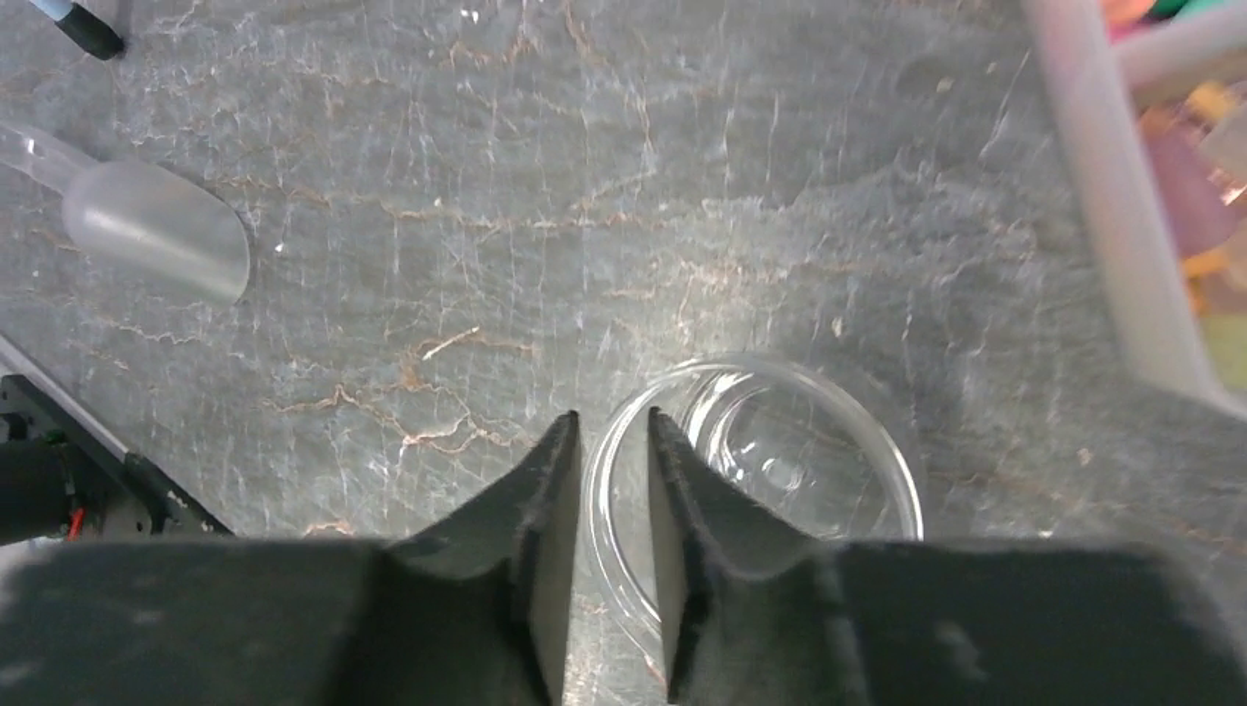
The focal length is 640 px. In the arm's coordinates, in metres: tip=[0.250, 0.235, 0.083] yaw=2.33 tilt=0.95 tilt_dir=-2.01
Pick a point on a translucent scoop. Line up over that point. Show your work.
Translucent scoop: pixel (149, 224)
Spot straight below the gripper: (715, 398)
Offset right in the picture ≈ -0.303 m
Offset up in the picture ≈ 0.080 m
Picture right, in the arm's axes = (cos(yaw), sin(yaw)) = (cos(2.33), sin(2.33)) = (-0.688, 0.725)
Picture up, in the arm's axes = (-sin(yaw), cos(yaw)) = (-0.725, -0.688)
Move = offset right · picture right + offset up · picture up = -0.303 · (-0.688, 0.725) + 0.080 · (-0.725, -0.688) = (0.150, -0.275) m
Target = tip + move = (0.250, 0.235) + (0.150, -0.275) = (0.400, -0.040) m
Distance to move = √(0.150² + (-0.275)²) = 0.313 m
Lined up to begin with (within 0.02 m)? 0.313 ≥ 0.02, so no
